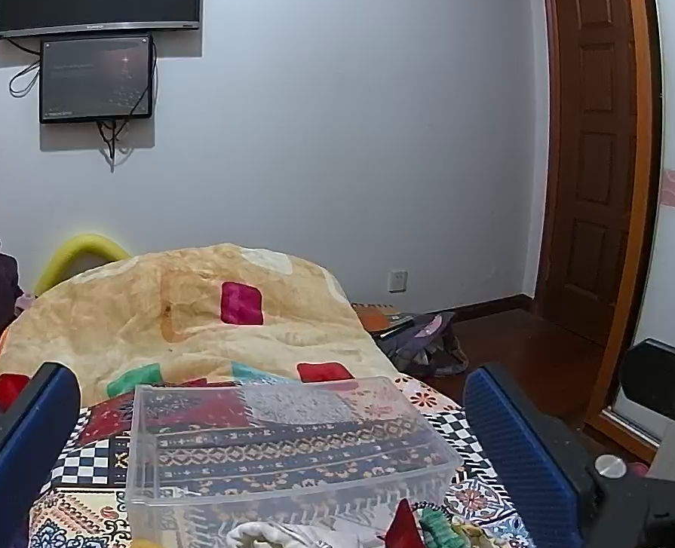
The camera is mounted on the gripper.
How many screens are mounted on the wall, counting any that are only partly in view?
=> There are two screens on the wall.
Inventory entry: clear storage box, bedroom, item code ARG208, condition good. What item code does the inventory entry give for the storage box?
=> The item code given is ARG208.
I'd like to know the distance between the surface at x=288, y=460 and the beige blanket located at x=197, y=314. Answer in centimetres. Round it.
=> 46 cm
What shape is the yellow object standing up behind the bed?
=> A curved arch.
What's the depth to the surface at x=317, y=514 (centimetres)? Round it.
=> 31 cm
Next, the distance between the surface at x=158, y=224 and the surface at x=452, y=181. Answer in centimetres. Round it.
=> 130 cm
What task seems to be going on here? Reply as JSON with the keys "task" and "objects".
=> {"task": "handling cloth items at a clear plastic box, possibly to pack or sort them", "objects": ["clear plastic box", "cloth items"]}
